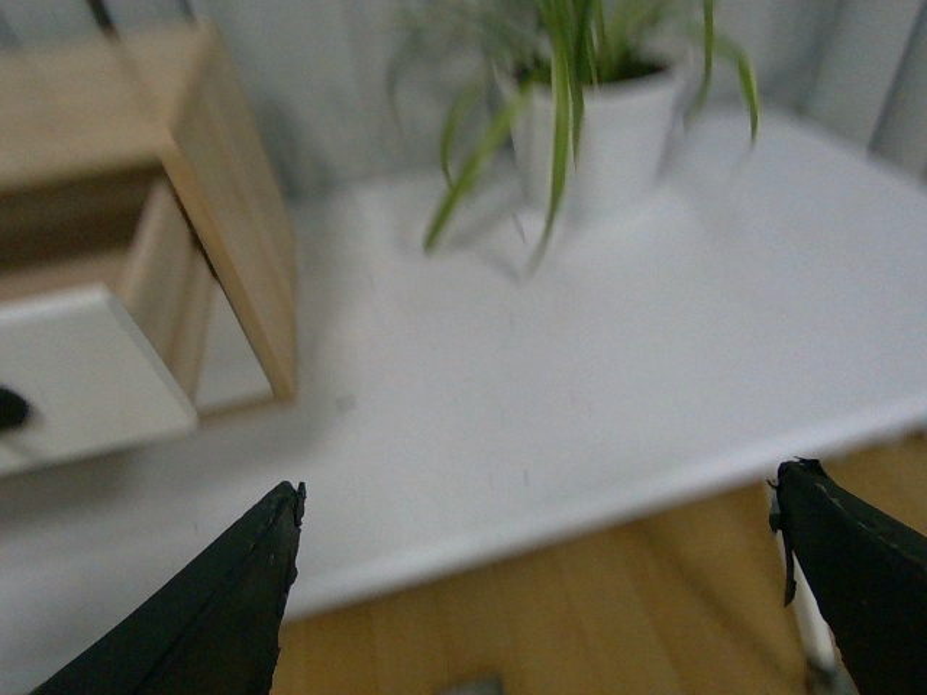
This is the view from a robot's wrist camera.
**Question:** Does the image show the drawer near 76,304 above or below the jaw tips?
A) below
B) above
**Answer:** B) above

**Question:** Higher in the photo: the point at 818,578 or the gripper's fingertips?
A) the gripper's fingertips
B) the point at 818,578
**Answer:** A) the gripper's fingertips

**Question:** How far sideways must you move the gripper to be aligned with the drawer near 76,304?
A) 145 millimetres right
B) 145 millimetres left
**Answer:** B) 145 millimetres left

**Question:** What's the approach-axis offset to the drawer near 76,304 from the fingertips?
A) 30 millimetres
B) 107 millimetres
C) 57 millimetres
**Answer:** B) 107 millimetres

